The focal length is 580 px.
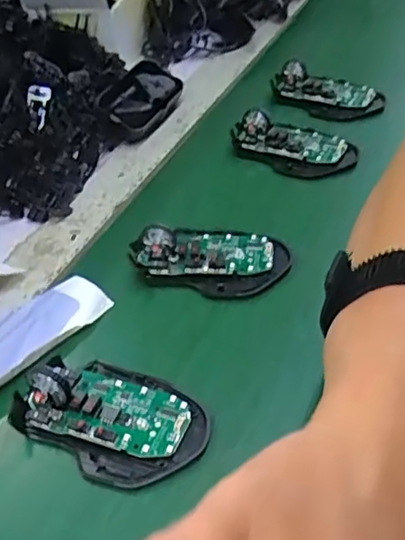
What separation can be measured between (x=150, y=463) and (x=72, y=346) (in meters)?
0.107

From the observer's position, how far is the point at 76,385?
13.55 inches

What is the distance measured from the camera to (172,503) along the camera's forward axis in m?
0.286

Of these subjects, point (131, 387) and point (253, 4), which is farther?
point (253, 4)

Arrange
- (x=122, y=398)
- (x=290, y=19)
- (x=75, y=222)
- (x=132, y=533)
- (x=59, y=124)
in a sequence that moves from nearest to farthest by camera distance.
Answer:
(x=132, y=533) < (x=122, y=398) < (x=75, y=222) < (x=59, y=124) < (x=290, y=19)

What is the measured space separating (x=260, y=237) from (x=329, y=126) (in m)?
0.192

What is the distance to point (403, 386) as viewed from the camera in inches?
7.09

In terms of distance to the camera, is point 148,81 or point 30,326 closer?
point 30,326

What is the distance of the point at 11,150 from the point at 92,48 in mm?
179

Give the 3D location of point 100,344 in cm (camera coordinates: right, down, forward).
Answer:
(-6.8, 5.1, 37.7)

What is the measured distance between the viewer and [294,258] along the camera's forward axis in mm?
434

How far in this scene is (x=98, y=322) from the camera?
39.2 centimetres

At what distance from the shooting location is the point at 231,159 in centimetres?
56.4

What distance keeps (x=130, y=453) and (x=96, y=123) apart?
391 millimetres

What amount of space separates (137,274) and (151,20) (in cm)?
45.4

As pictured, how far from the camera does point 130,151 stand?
582 mm

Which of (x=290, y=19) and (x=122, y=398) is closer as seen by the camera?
(x=122, y=398)

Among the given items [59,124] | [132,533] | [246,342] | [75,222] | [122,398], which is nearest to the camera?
[132,533]

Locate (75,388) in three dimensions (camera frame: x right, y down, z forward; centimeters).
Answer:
(-7.7, 7.4, 34.3)

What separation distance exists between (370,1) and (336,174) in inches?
19.87

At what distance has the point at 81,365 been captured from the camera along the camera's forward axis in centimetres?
36.0

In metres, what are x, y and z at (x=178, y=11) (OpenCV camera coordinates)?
(-0.030, -0.309, 0.792)

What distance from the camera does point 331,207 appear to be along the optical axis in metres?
0.484
